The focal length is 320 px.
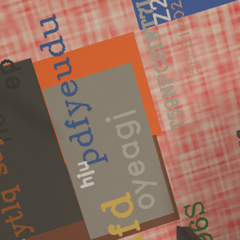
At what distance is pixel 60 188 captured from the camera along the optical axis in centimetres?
13.1

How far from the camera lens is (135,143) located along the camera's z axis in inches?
5.30

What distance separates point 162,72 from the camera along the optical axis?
133 millimetres

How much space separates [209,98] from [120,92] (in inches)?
1.46

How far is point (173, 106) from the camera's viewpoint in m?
0.135

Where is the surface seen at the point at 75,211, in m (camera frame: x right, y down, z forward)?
(-0.019, 0.038, 0.134)

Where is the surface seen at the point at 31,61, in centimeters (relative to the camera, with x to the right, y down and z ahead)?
(-3.5, -2.3, 12.4)

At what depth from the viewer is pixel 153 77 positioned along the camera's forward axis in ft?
0.436

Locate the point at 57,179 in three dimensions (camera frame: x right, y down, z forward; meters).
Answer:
(-0.026, 0.025, 0.131)

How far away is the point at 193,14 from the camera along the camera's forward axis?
0.133 m

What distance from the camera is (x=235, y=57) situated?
137 mm

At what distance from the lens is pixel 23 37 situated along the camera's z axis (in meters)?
0.123

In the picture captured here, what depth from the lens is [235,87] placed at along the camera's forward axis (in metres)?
0.139
